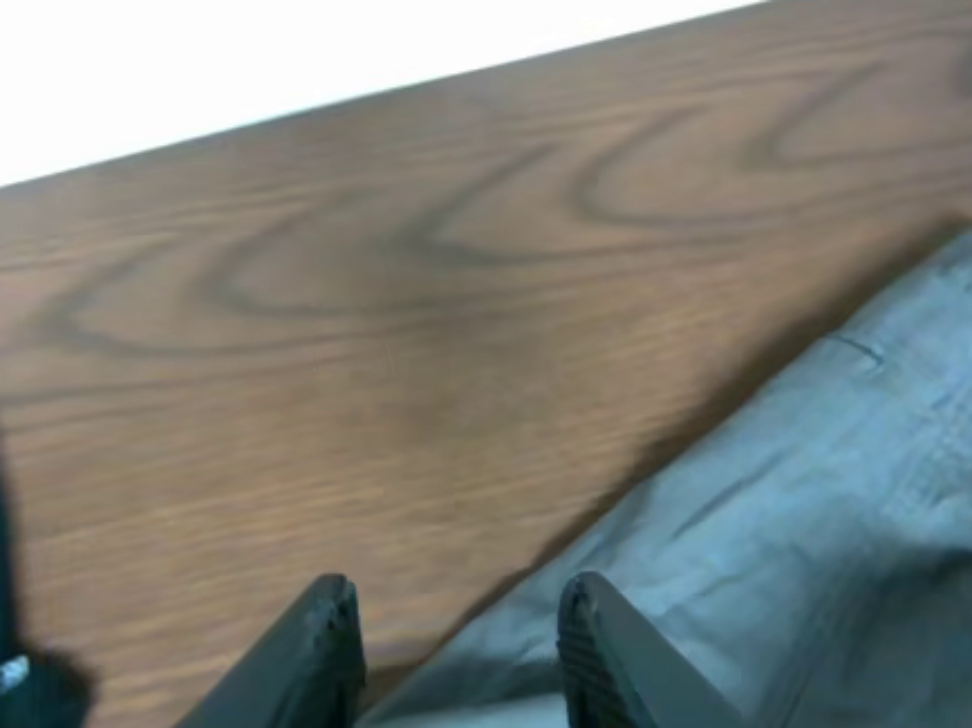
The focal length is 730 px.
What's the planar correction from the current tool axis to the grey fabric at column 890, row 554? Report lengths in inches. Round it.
Right by 7 inches; down by 5 inches.
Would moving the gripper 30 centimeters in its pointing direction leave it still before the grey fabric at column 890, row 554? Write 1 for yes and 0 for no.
0
